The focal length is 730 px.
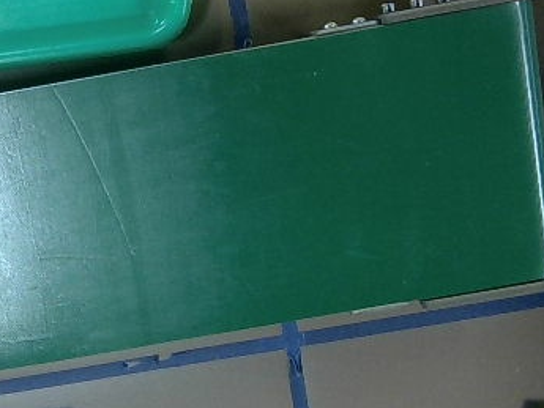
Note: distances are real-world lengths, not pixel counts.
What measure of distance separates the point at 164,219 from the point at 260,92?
0.278 feet

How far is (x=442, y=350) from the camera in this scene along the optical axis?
0.49 m

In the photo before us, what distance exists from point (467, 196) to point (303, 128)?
0.09 meters

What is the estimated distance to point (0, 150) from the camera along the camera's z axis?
377 mm

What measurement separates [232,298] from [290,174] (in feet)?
0.24

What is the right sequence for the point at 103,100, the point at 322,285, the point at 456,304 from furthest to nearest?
the point at 456,304, the point at 322,285, the point at 103,100

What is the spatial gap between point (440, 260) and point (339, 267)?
5.4 cm

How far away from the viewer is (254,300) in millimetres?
399

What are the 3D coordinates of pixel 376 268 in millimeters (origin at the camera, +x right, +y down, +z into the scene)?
(56, 34, 398)

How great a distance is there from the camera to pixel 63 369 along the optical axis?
1.567ft

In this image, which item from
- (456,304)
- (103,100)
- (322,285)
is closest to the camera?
(103,100)

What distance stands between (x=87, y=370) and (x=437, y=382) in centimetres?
22.9

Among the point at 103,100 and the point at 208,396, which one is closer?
the point at 103,100

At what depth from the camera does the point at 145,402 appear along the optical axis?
1.597 feet

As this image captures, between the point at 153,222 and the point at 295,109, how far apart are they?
0.10 meters

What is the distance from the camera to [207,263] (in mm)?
394

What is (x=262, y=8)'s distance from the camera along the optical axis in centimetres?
43.2

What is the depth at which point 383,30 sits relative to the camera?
0.37m

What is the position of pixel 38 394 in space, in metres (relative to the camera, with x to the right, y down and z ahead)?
(-0.153, 0.125, 0.481)

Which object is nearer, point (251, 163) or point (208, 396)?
point (251, 163)

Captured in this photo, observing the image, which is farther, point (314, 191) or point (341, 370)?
point (341, 370)

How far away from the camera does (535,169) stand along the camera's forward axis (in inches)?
15.37

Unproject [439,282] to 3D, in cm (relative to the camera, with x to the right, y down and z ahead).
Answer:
(8.9, 4.2, 40.1)
